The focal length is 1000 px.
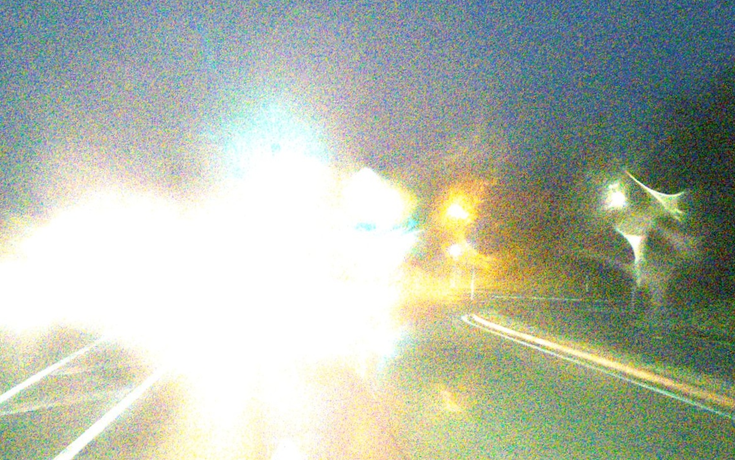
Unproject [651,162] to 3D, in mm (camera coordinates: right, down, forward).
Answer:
(9677, -2184, 34711)

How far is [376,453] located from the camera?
26.5 feet

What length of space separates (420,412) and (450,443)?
1.78m

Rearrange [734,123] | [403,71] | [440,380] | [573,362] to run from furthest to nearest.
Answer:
[734,123] > [403,71] > [573,362] > [440,380]

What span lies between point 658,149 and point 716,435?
26619mm

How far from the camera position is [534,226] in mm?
73559

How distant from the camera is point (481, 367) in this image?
48.3 ft

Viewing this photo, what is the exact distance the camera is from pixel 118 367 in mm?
13947

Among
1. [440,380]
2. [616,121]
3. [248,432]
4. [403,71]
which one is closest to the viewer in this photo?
[248,432]

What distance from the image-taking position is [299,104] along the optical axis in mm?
43635

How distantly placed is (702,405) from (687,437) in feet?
8.03

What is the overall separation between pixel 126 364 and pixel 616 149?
24265 mm

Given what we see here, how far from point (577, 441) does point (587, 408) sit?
2.22 m

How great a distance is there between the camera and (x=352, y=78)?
143 ft

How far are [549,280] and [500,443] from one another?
55503 millimetres

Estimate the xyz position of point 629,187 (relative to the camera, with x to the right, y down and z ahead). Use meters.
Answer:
(9.01, -1.39, 34.89)

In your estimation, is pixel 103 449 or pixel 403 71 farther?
pixel 403 71

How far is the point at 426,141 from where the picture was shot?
4386 cm

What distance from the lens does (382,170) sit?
144 ft

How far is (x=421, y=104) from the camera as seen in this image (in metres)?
43.7

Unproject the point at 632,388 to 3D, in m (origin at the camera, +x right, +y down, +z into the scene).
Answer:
(3.33, 1.90, 12.66)

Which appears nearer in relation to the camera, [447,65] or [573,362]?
[573,362]
